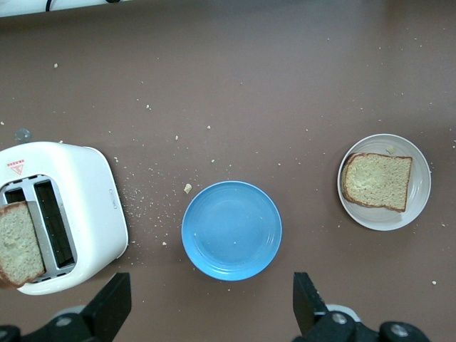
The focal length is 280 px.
Sweeping your gaze from the left side of the picture, which of the toaster at pixel (64,181) or the bread slice at pixel (375,178) would you notice later?
Answer: The bread slice
Would the claim 'the toaster at pixel (64,181) sits to the left of the bread slice at pixel (375,178) from the camera's view' be a mistake?
Answer: No
